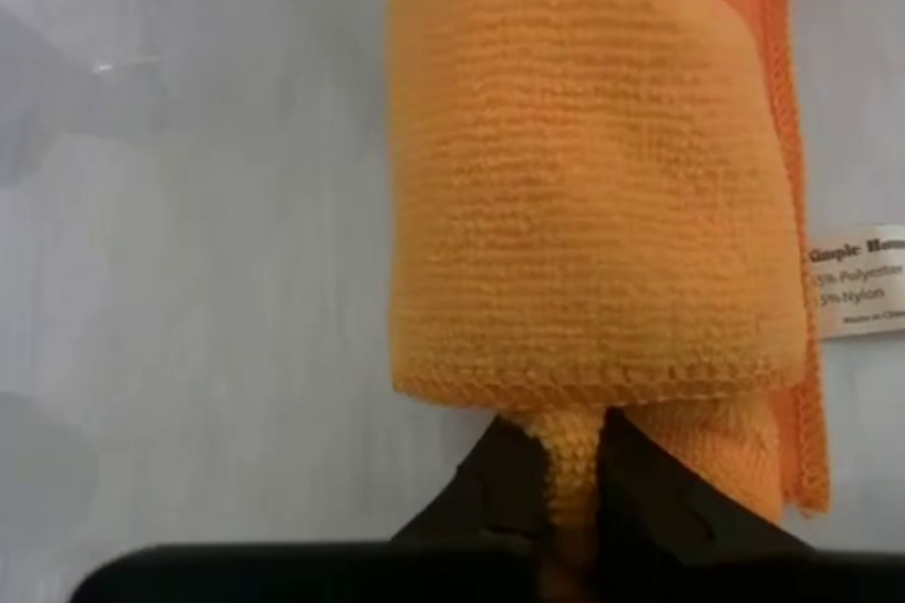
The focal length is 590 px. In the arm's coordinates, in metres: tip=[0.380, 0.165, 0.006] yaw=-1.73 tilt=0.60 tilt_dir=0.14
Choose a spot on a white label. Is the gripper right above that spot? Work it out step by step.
White label: pixel (873, 281)
Going straight down, the gripper lands at: (569, 417)
Error right in the picture ~ 0.060 m
Error up in the picture ~ 0.028 m
Picture right, in the arm's axes = (cos(yaw), sin(yaw)) = (cos(-1.73), sin(-1.73)) = (-0.159, -0.987)
Picture up, in the arm's axes = (-sin(yaw), cos(yaw)) = (0.987, -0.159)
Move = error right * picture right + error up * picture up = 0.060 * (-0.159, -0.987) + 0.028 * (0.987, -0.159) = (0.018, -0.064) m
Goal = tip + move = (0.380, 0.165) + (0.018, -0.064) = (0.398, 0.101) m
Length of the move = sqrt(0.018**2 + (-0.064)**2) = 0.066 m
Lined up (within 0.02 m)? 0.066 >= 0.02, so no
